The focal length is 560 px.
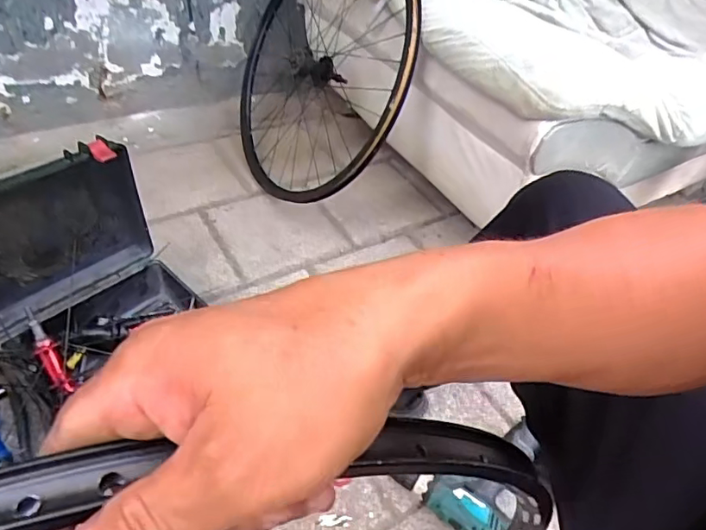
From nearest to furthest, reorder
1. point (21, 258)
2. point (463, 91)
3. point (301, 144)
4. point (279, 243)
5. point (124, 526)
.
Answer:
point (124, 526) < point (21, 258) < point (463, 91) < point (279, 243) < point (301, 144)

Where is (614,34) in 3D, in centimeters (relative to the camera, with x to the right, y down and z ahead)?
(56.7, -50.1, 120.6)

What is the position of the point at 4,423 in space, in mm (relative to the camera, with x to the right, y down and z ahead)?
(-501, 228, 799)

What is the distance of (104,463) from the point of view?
0.202 m

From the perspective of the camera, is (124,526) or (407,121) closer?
(124,526)

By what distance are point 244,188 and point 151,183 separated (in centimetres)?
19.4

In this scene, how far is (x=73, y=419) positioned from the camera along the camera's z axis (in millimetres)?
189

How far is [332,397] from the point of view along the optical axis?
169 millimetres

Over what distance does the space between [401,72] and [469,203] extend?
31.9cm

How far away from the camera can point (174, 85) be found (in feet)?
4.236

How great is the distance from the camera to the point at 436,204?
1262 millimetres

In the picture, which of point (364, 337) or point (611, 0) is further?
point (611, 0)

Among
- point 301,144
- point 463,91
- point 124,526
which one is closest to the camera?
point 124,526

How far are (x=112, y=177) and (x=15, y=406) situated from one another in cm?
36.6

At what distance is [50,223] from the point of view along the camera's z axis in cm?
80.9

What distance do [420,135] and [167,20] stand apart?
60.0 centimetres

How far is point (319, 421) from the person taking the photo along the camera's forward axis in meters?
0.167

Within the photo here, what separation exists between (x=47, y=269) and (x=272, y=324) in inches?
31.34

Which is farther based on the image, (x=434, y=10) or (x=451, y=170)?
(x=451, y=170)

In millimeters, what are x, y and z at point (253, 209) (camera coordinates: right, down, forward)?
(-212, -118, 1180)

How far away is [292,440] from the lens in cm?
16.5

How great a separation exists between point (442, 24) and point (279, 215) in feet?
1.605

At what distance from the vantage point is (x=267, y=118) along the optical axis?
1386mm
